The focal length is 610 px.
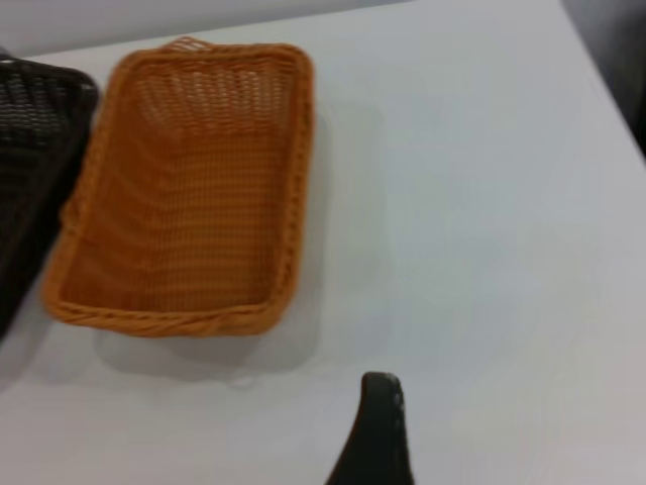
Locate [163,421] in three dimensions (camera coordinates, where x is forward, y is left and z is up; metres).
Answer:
(0.489, 0.122, -0.138)

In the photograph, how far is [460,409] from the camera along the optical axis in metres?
0.465

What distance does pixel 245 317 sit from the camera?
41.9cm

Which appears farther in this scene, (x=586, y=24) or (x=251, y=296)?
(x=586, y=24)

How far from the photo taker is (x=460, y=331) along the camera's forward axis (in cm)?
49.9

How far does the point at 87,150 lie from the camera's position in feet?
1.907

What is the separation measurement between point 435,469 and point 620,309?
0.198 metres

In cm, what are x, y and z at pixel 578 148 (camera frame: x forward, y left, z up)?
(58.7, -24.7, 9.5)

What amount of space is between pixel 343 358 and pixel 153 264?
198mm

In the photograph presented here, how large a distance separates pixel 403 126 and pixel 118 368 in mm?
356

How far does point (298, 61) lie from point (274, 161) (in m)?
0.101

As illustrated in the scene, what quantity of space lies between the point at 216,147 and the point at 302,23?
206 millimetres

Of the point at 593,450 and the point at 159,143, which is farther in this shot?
the point at 159,143

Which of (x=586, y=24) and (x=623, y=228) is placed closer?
(x=623, y=228)

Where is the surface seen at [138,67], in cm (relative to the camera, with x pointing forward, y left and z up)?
(60.0, 17.3, 17.5)

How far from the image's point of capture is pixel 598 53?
0.843 meters

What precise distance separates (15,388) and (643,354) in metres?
0.505

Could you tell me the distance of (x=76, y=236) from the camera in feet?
1.632

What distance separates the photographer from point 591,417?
451mm

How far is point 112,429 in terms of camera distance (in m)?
0.490

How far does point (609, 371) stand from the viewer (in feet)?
1.536
